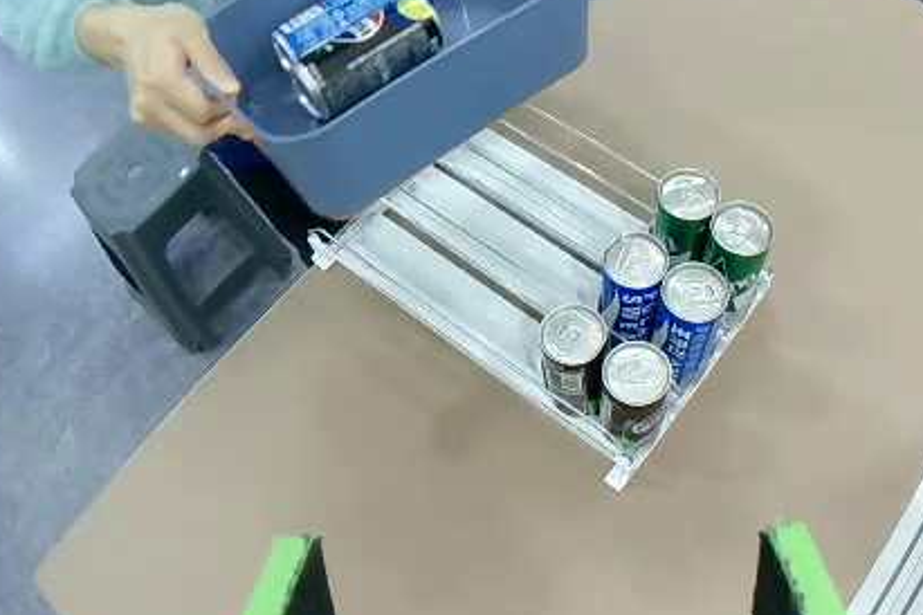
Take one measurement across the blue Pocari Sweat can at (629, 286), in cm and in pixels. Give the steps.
Actual size ~ 4.5 cm
Opposite edges: (603, 284), (662, 289)
Size in pixels = sqrt((662 - 603)**2 + (289 - 284)**2) = 59 px
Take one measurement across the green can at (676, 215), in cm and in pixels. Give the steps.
Actual size ~ 4.3 cm
Opposite edges: (657, 213), (711, 219)
Size in pixels = sqrt((711 - 657)**2 + (219 - 213)**2) = 54 px
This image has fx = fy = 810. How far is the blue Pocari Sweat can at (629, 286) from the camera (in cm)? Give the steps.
Distance = focal length * actual size / size in pixels = 810 * 4.5 / 59 = 61.8 cm
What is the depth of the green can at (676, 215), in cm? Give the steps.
Distance = focal length * actual size / size in pixels = 810 * 4.3 / 54 = 64.5 cm
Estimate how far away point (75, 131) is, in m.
2.108
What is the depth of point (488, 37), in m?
0.585
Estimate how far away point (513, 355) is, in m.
0.735
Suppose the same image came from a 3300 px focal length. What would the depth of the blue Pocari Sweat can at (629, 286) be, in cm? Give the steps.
Distance = focal length * actual size / size in pixels = 3300 * 4.5 / 59 = 251.7 cm
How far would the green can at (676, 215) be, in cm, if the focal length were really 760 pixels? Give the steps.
Distance = focal length * actual size / size in pixels = 760 * 4.3 / 54 = 60.5 cm
